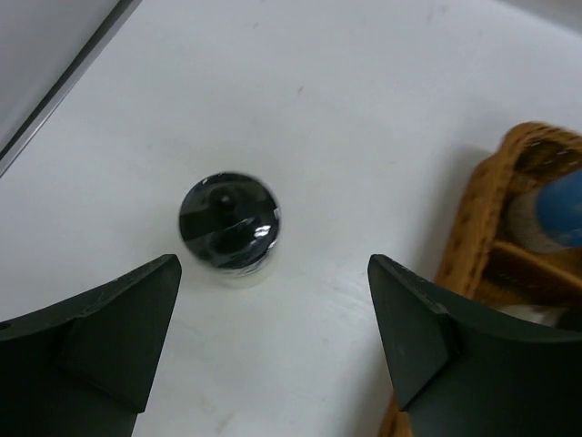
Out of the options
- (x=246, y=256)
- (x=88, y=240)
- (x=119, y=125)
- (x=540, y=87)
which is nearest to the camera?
(x=246, y=256)

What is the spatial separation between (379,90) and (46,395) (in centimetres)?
38.1

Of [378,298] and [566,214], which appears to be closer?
[378,298]

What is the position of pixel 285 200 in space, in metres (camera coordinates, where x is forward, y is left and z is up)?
(0.335, -0.001, 0.021)

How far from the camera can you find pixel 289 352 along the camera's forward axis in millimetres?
299

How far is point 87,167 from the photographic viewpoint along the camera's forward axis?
13.14 inches

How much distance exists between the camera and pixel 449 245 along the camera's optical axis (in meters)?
0.322

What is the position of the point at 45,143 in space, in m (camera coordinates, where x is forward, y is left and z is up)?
(0.338, 0.230, 0.077)

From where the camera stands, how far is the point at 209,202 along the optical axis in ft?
0.686

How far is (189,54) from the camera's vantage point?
0.373 meters

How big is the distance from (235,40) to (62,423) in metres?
0.388

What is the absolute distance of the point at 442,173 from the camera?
1.154ft

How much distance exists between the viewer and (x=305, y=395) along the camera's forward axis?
0.291m

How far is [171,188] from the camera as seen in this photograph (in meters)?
0.332

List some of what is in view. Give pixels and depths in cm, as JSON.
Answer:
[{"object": "black-capped shaker", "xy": [229, 228], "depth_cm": 20.8}, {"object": "table", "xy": [364, 109], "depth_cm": 36.6}]

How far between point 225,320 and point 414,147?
0.813 feet

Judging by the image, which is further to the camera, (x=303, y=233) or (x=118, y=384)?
(x=303, y=233)

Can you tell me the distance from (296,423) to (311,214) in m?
0.178
